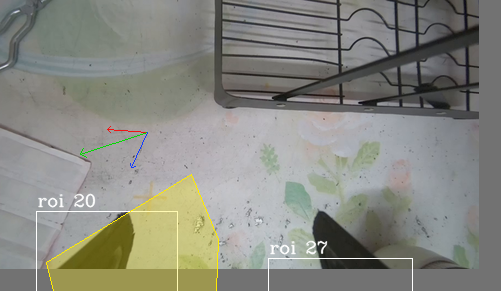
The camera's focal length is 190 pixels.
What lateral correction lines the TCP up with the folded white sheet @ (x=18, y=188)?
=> 18.8 cm to the left.
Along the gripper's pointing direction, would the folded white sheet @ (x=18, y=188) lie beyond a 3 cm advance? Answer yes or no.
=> Yes.
